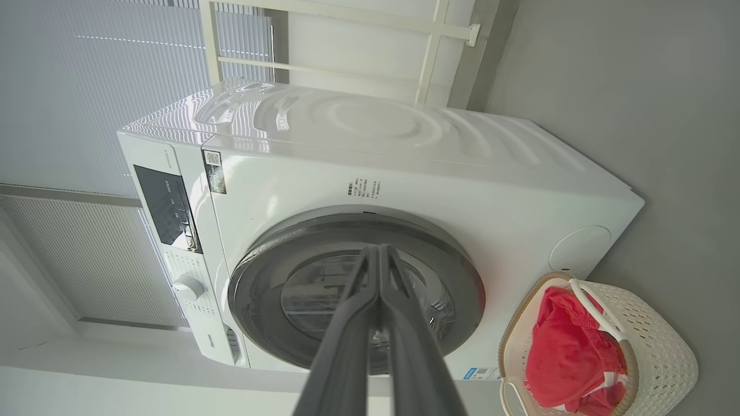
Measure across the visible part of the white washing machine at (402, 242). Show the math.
True span ≈ 77.7 cm
Edge pixels: (145, 211), (594, 266)
Span in pixels = √((594 - 145)² + (266 - 211)²) = 452 px
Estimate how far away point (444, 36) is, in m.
1.02
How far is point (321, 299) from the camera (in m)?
0.56
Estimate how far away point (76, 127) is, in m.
1.32
